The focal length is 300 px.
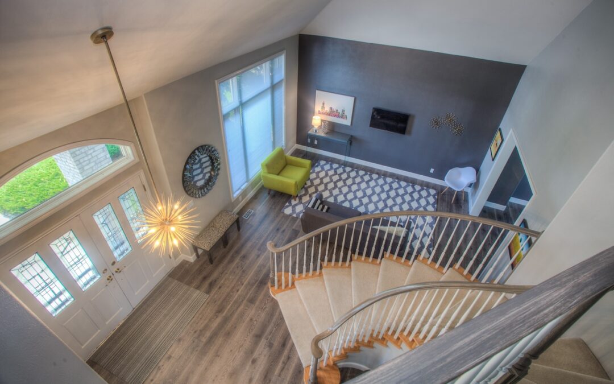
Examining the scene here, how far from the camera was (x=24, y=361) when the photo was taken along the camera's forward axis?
2.17 feet

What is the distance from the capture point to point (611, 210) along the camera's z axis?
2234mm

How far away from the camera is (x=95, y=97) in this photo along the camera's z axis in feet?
9.47

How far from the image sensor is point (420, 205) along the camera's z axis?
7.00 metres

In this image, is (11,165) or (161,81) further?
(161,81)

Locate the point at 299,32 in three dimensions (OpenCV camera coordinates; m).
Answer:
(-0.17, -3.74, 7.04)

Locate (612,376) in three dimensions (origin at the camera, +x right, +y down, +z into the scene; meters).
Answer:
(1.84, 1.11, 1.81)

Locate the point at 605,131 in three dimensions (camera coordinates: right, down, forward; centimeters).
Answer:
(283, -58, 284)

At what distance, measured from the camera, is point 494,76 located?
599 centimetres

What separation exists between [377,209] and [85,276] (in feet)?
17.7

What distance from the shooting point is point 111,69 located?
2527 mm

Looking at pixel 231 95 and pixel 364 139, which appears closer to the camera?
pixel 231 95

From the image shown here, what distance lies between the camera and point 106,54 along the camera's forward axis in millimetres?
2246

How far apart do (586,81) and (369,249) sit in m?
3.62

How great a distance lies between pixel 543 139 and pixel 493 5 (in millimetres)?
2641

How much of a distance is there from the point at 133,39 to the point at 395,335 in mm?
3640

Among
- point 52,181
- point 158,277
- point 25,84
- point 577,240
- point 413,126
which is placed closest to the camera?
point 25,84

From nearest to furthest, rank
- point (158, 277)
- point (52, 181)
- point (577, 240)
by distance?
point (577, 240), point (52, 181), point (158, 277)

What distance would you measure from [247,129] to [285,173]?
1438mm

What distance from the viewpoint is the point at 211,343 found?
420cm

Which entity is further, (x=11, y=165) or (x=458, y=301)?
(x=458, y=301)

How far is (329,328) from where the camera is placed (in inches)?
105

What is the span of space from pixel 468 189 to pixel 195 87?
254 inches
